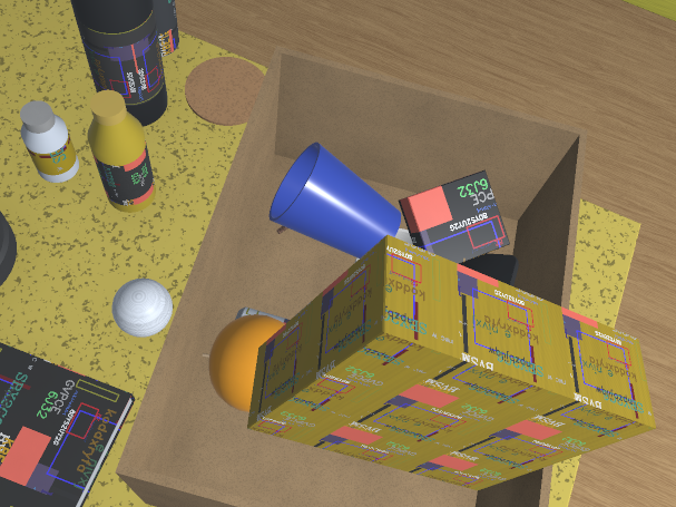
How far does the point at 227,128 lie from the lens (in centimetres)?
82.4

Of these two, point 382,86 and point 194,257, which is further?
point 194,257

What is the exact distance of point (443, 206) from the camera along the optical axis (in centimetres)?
64.2

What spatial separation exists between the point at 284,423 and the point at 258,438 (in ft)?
0.657

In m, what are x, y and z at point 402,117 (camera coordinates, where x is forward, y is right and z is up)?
(0.703, 0.063, 0.134)

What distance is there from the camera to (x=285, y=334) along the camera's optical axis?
49.0 centimetres

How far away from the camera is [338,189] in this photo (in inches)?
23.39

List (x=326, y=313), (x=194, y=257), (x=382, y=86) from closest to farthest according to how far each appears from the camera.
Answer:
1. (x=326, y=313)
2. (x=382, y=86)
3. (x=194, y=257)

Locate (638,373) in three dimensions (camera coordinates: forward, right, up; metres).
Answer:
(0.465, 0.195, -0.078)

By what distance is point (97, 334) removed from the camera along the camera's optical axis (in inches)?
27.51

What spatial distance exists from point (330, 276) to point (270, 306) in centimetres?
7.2

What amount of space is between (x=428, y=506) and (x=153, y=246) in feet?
1.241

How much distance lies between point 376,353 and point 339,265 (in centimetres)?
37.3

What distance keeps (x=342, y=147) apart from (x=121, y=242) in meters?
0.254

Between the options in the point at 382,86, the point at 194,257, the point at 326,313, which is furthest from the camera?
the point at 194,257

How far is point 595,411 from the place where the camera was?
1.419 feet

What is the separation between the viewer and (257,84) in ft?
2.795

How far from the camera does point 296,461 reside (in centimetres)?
66.5

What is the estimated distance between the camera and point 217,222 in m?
0.578

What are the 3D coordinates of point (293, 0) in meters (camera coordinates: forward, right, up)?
(2.058, -0.128, 0.728)

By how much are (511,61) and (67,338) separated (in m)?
1.681
